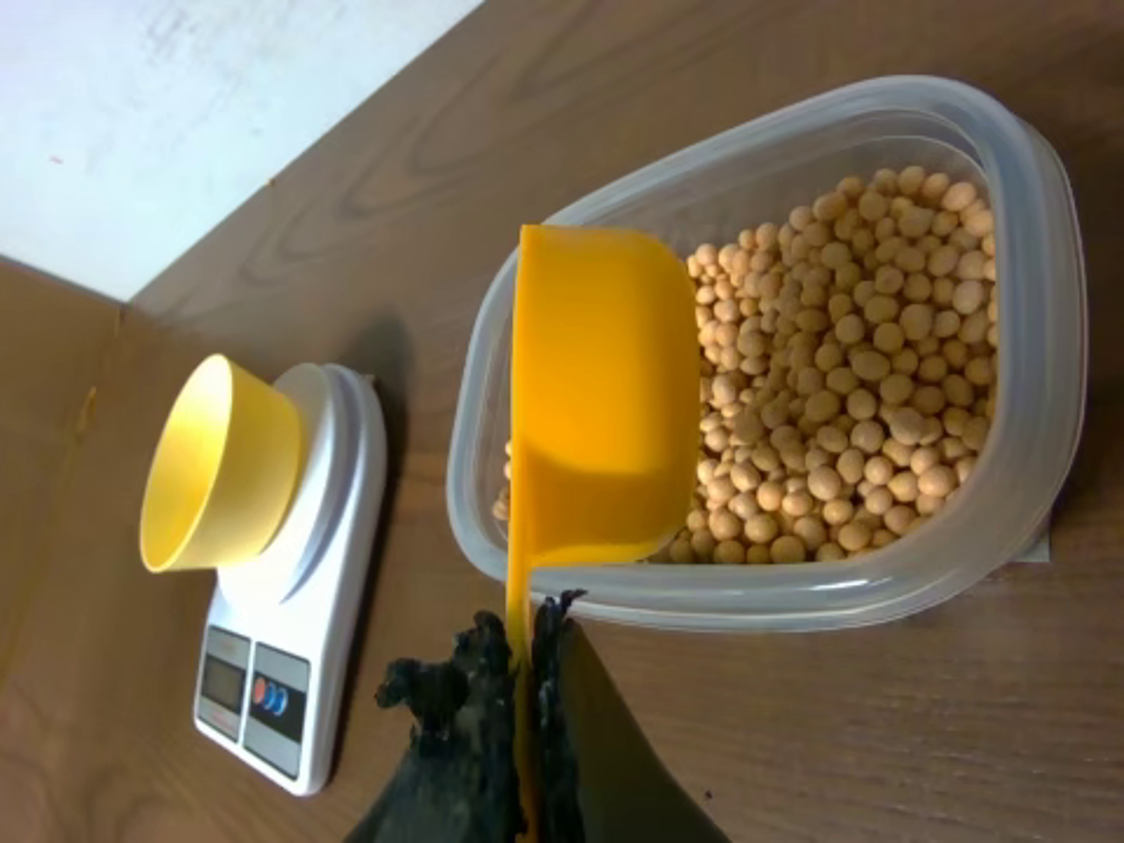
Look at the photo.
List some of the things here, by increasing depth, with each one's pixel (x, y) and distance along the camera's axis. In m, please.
- clear plastic container: [750, 174]; 0.191 m
- yellow cup: [223, 476]; 0.359 m
- white kitchen scale: [279, 626]; 0.396 m

